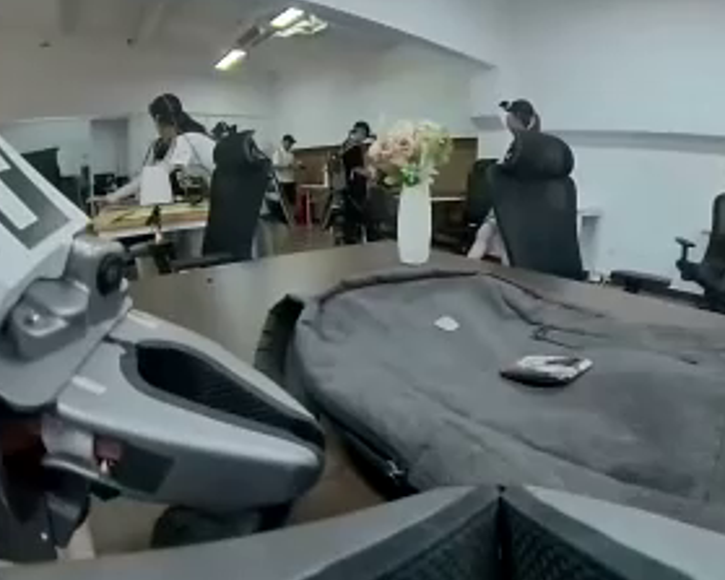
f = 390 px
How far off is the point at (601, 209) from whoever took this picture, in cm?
The camera is separated from the point at (601, 209) by 300.9 centimetres.
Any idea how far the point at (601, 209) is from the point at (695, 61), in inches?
The direct distance between the point at (601, 209) and the point at (695, 61) works out to 59.0 inches.
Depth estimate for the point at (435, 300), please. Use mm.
The point at (435, 300) is at a depth of 420 millimetres.
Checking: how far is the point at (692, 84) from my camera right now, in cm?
The range from the camera to the point at (692, 84) is 208.7 centimetres.
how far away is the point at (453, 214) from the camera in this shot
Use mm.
The distance from the camera to the point at (453, 214) is 4204 millimetres.
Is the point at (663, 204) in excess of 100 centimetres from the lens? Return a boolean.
True
